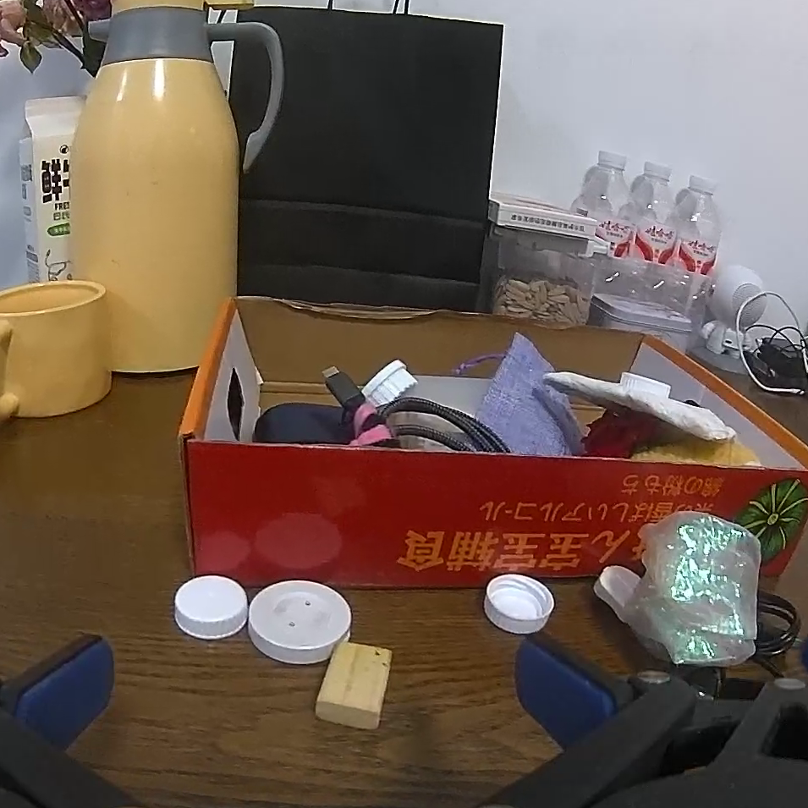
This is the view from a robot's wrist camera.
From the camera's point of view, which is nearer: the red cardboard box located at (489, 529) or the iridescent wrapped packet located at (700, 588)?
The iridescent wrapped packet
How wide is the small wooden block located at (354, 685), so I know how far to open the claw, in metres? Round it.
0.02 m
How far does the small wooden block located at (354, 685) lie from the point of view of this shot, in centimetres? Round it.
21 cm
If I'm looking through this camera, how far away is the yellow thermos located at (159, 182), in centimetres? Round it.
41 cm
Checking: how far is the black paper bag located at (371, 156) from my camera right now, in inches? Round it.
21 in
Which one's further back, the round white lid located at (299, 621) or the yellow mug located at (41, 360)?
The yellow mug
